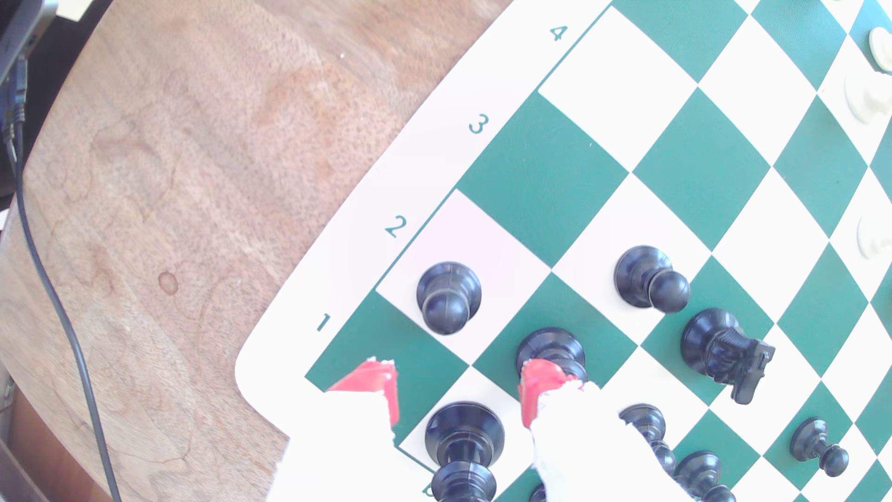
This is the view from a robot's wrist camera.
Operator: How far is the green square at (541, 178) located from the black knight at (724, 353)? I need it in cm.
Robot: about 7.5 cm
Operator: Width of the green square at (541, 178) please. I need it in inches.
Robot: about 1.4 in
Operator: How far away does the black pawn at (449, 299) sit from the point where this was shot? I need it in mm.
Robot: about 142 mm
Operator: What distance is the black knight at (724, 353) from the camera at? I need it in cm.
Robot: about 15.1 cm
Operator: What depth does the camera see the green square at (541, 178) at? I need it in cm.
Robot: about 16.4 cm
